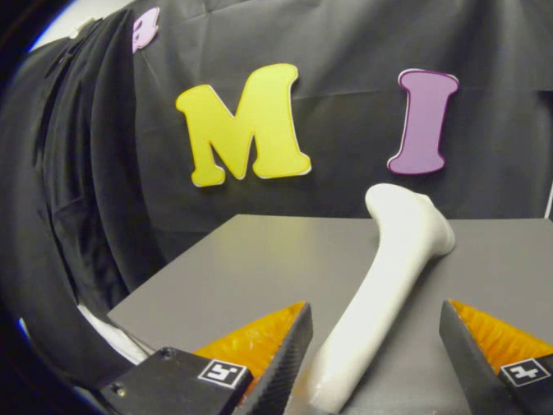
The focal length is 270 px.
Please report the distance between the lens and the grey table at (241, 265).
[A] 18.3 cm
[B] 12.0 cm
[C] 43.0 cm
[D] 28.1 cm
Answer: D
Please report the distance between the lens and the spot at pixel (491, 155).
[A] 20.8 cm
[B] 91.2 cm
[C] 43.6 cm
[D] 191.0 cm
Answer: C
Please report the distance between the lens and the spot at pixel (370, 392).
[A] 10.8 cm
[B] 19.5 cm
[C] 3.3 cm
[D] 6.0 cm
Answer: A
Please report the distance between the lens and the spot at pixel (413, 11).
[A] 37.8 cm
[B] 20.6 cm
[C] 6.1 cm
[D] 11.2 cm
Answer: A
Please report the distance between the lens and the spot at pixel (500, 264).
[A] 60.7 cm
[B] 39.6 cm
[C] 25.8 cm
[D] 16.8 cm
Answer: D
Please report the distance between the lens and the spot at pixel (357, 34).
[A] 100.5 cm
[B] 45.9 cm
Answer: B
